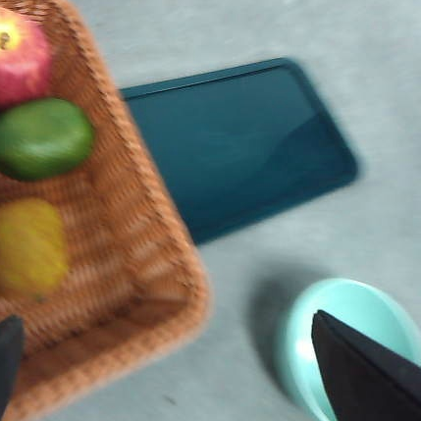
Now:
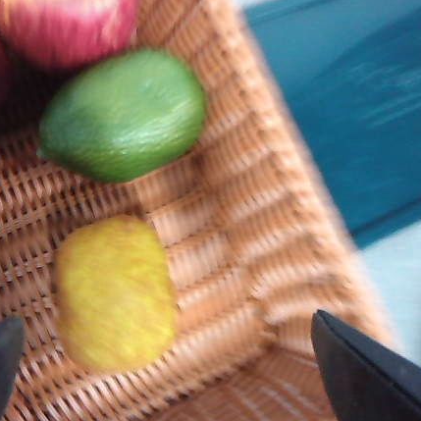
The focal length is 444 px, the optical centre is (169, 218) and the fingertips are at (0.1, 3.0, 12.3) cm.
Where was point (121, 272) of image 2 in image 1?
[33, 226]
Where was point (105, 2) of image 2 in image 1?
[29, 65]
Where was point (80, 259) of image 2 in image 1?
[4, 218]
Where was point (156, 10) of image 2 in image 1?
[64, 79]
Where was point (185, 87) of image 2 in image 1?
[80, 121]
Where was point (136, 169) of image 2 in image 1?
[46, 170]
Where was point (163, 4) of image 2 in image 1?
[68, 76]
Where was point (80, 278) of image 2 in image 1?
[4, 229]
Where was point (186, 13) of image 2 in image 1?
[82, 80]
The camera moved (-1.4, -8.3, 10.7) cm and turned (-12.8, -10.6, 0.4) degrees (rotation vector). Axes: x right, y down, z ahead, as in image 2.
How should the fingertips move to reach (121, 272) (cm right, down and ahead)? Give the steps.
Match in image 1: (33, 226)
Lens distortion: small
With the camera's turn undone = (33, 226) rotated by (12.8, 10.6, -0.4) degrees = (117, 128)
Disparity in y = 128 - 272 = -144 px
Pixels from centre = 128 - 218 = -90 px
Depth = (focal length * move down - pixels from centre * move ahead) / disparity = (444 * (-8.3) - (-90) * 10.7) / (-144) = (-3685.2 - (-963)) / (-144) = -2722.2 / (-144) = 18.9 cm
Right of the camera = (x - centre x) * depth / focal length = (121 - 169) * 18.9 / 444 = -2.0 cm
Down from the camera = (y - centre y) * depth / focal length = (272 - 218) * 18.9 / 444 = 2.3 cm
From the fingertips = (right, down, depth) - fingertips = (-2.0, 2.3, 18.9) - (0.1, 3.0, 12.3) = (-2.1, -0.7, 6.6) cm
Between the fingers? no
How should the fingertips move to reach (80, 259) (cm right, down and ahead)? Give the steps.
Match in image 1: (4, 218)
Lens distortion: small
With the camera's turn undone = (4, 218) rotated by (12.8, 10.6, -0.4) degrees = (90, 120)
Disparity in y = 120 - 259 = -139 px
Pixels from centre = 120 - 218 = -98 px
Depth = (focal length * move down - pixels from centre * move ahead) / disparity = (444 * (-8.3) - (-98) * 10.7) / (-139) = (-3685.2 - (-1048.6)) / (-139) = -2636.6 / (-139) = 19.0 cm
Right of the camera = (x - centre x) * depth / focal length = (80 - 169) * 19.0 / 444 = -3.8 cm
Down from the camera = (y - centre y) * depth / focal length = (259 - 218) * 19.0 / 444 = 1.8 cm
From the fingertips = (right, down, depth) - fingertips = (-3.8, 1.8, 19.0) - (0.1, 3.0, 12.3) = (-3.9, -1.2, 6.7) cm
Between the fingers? no
